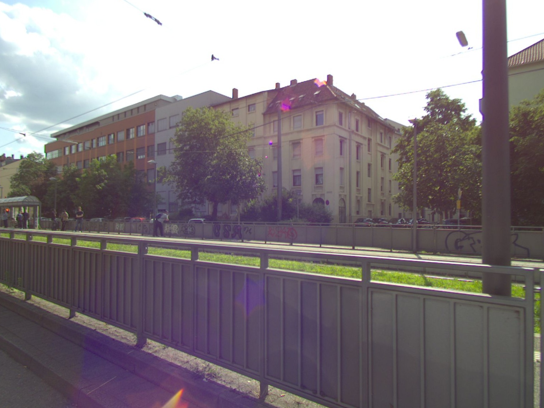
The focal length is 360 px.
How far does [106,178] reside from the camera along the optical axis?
160 ft

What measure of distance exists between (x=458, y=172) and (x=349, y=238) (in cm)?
810

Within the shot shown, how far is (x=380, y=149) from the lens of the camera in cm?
5462

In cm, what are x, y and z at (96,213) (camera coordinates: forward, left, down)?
(4811, 2440, 121)

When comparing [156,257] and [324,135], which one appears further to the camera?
[324,135]

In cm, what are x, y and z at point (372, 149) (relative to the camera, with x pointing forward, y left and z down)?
(5310, -1432, -760)

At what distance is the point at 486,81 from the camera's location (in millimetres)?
1802

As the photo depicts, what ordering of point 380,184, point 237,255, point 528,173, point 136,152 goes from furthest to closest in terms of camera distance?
point 136,152, point 380,184, point 528,173, point 237,255

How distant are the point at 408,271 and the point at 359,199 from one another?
38.8 meters

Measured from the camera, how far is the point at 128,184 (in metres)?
52.2

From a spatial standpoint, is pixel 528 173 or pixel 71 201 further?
pixel 71 201

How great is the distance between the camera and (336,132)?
43569 mm

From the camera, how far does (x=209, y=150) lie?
33034mm

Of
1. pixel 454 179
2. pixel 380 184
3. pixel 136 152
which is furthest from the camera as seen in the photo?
pixel 136 152

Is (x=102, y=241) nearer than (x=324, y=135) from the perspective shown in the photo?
Yes

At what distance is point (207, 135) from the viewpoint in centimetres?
3421

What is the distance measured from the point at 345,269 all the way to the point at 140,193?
156 ft

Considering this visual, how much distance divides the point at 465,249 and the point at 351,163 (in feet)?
116

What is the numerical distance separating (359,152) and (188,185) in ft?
81.4

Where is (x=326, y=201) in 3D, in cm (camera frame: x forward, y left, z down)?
(4141, -611, -26)

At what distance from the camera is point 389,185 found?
2313 inches

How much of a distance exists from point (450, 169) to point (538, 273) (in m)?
11.3

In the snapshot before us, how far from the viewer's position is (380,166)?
54716 mm
